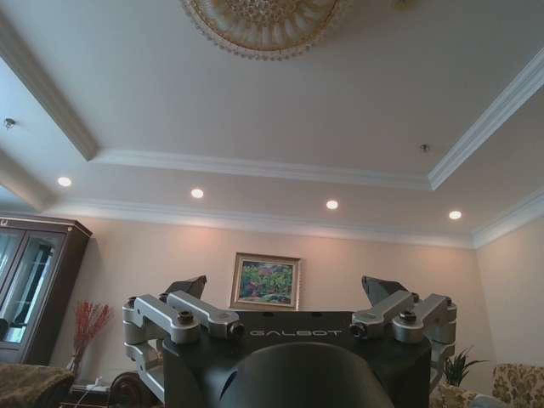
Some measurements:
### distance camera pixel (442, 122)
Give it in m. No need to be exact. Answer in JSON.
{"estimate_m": 2.59}

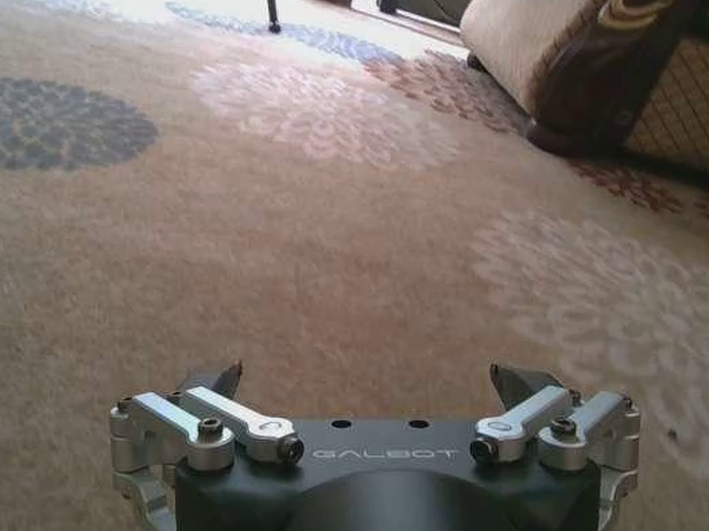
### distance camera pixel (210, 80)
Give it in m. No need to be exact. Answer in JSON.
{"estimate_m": 0.82}

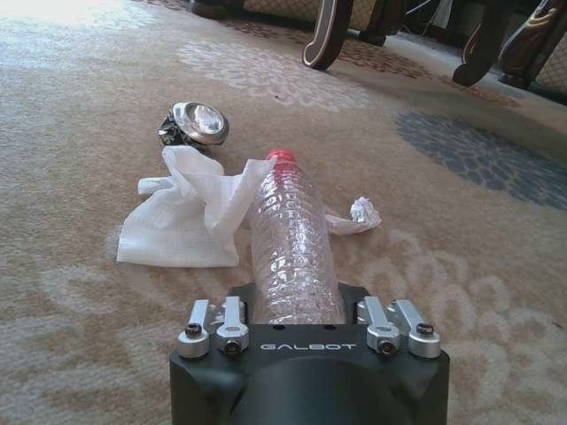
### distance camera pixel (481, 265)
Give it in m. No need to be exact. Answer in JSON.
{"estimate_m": 0.35}

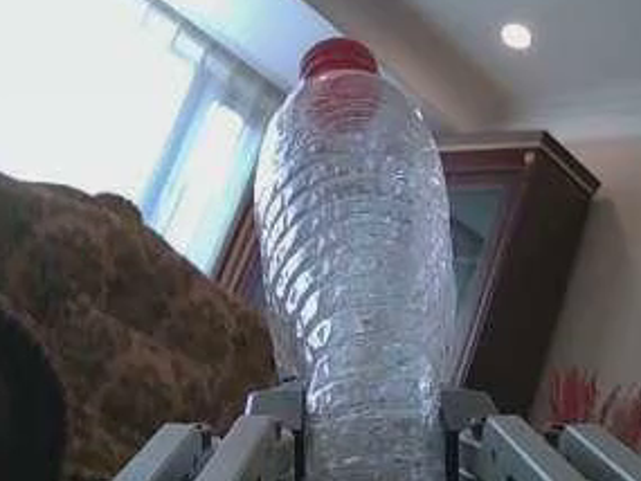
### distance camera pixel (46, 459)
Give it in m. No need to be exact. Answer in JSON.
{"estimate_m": 1.16}

